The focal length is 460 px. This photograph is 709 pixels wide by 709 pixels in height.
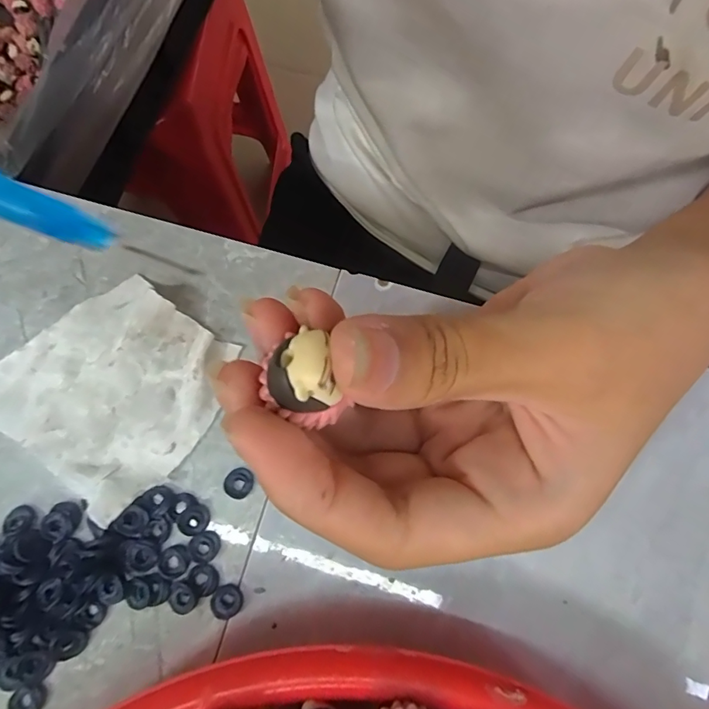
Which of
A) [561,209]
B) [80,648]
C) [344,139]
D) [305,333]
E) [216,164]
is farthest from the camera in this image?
[216,164]

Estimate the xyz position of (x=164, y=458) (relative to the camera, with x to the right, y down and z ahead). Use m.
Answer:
(-0.060, 0.033, 0.146)

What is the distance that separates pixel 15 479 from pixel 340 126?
308 mm

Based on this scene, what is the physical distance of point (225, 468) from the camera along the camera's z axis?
14.8 centimetres

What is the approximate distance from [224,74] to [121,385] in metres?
0.577

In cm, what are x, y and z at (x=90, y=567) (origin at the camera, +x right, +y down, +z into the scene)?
(-7.7, 6.2, 13.4)

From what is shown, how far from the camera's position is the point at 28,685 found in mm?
130

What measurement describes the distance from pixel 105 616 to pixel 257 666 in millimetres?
57

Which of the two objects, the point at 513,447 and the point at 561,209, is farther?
the point at 561,209

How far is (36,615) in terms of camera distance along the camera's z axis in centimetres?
13.3

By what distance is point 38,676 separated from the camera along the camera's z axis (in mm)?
131

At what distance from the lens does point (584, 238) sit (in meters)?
0.275

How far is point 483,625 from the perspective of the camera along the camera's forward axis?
0.451 feet

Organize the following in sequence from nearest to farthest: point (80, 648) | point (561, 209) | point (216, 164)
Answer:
point (80, 648) → point (561, 209) → point (216, 164)

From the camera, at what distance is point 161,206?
21.66 inches

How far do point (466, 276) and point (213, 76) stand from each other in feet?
1.484

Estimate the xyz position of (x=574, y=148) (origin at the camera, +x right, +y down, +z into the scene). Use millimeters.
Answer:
(94, -88, 197)

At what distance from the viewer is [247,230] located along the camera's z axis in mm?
695

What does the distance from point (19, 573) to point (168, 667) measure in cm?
5.1

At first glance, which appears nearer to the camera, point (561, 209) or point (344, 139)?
point (561, 209)

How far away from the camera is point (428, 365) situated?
0.299 ft

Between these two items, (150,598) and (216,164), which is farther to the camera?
(216,164)

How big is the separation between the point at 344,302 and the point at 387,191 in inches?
7.56
